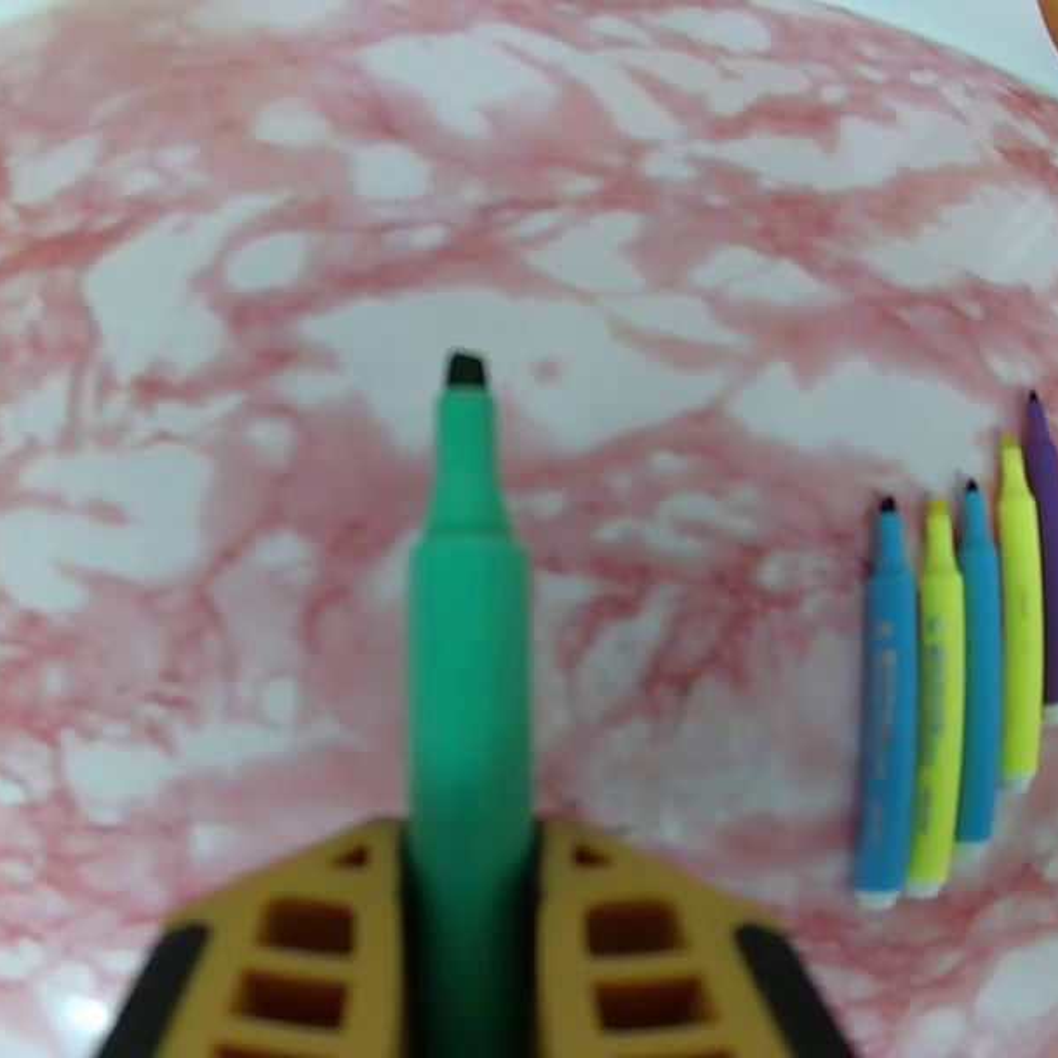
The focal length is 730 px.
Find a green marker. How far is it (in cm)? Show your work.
Pixel: (468, 832)
Opposite edges: (409, 704), (528, 704)
Size in pixels = 528 - 409 = 119 px
Physical size ~ 1.3 cm
Depth = focal length * physical size / size in pixels = 730 * 1.3 / 119 = 8.0 cm
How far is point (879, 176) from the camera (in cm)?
25.1
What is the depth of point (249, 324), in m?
0.224
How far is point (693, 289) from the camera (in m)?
0.228
